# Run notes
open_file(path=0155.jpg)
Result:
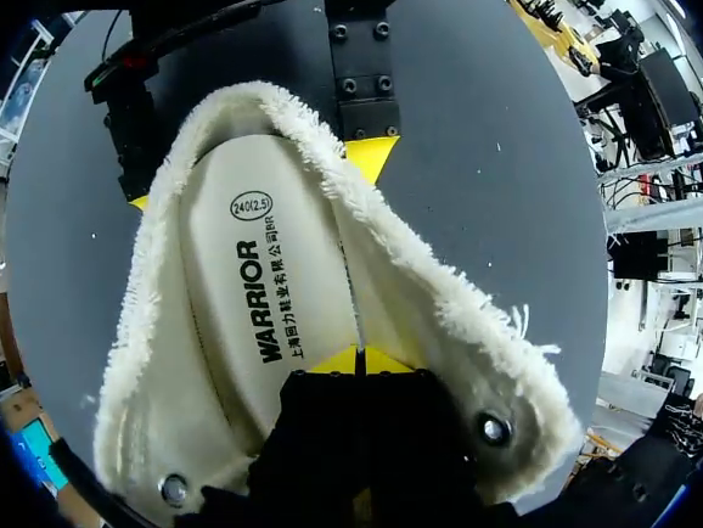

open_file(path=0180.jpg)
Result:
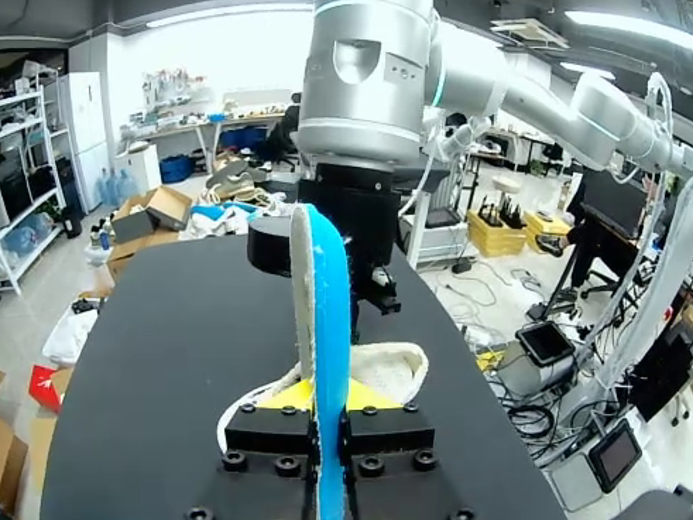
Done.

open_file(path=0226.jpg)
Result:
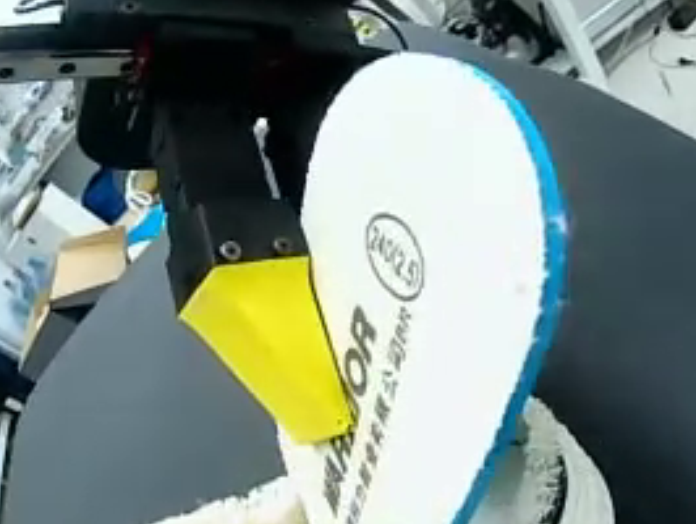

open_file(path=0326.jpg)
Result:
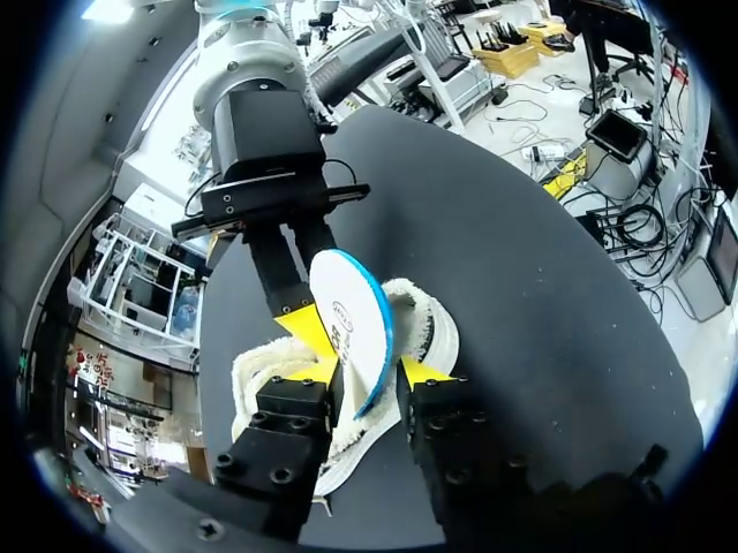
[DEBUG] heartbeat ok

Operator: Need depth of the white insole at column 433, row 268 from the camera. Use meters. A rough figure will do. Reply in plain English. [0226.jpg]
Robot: Maybe 0.07m.
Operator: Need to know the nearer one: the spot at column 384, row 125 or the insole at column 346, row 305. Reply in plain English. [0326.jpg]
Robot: The insole at column 346, row 305, I think.
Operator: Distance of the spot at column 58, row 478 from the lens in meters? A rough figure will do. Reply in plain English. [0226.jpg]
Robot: The camera is 0.44m from the spot at column 58, row 478.
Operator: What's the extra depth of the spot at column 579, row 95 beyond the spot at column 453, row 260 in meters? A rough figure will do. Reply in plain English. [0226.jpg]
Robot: Something like 0.21m.
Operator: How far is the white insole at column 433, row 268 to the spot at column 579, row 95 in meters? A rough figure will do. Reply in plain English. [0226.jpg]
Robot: I get 0.26m.
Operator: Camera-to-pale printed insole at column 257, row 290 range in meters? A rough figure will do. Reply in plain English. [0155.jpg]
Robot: I'd estimate 0.10m.
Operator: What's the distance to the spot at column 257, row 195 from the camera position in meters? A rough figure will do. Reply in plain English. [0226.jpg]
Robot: 0.11m, roughly.
